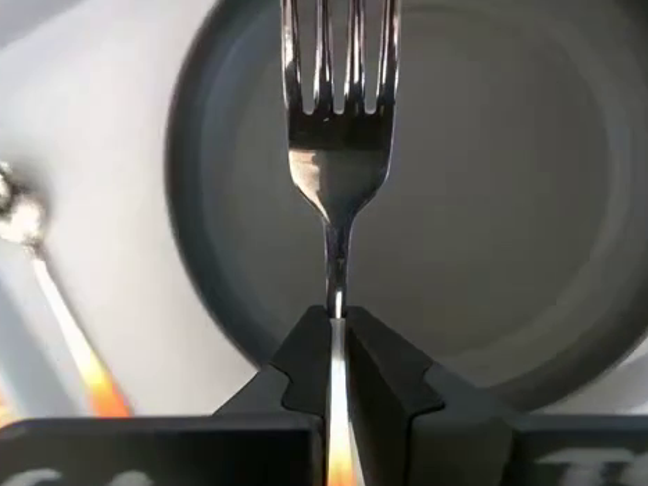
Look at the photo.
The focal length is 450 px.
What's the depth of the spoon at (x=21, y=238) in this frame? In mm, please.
Seen from the camera, the spoon at (x=21, y=238) lies at a depth of 250 mm.
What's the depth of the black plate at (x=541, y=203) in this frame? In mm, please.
Seen from the camera, the black plate at (x=541, y=203) lies at a depth of 240 mm.
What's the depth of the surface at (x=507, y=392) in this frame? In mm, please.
Seen from the camera, the surface at (x=507, y=392) lies at a depth of 227 mm.
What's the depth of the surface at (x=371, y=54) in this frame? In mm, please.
Seen from the camera, the surface at (x=371, y=54) lies at a depth of 97 mm.
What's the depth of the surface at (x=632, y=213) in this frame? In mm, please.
Seen from the camera, the surface at (x=632, y=213) lies at a depth of 229 mm.
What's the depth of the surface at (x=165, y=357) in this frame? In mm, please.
Seen from the camera, the surface at (x=165, y=357) lies at a depth of 255 mm.
